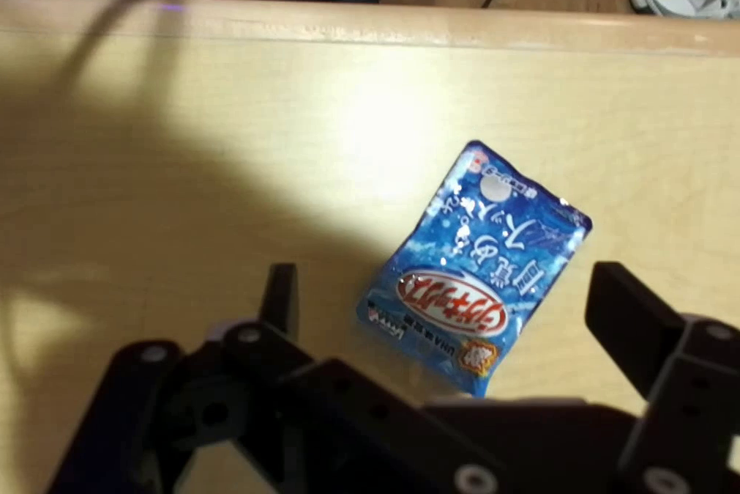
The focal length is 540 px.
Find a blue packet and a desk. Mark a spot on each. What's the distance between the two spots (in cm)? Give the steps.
Blue packet: pixel (475, 274), depth ≈ 30.5 cm
Desk: pixel (702, 171), depth ≈ 31.6 cm
Offset across the image ≈ 14.9 cm
Depth offset = 31.6 - 30.5 = 1.1 cm
Total distance = sqrt(offset across the image^2 + depth offset^2) = sqrt(14.9^2 + 1.1^2) = 14.9 cm
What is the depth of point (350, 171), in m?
0.303
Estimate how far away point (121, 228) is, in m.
0.297
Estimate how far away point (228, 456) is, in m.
0.304
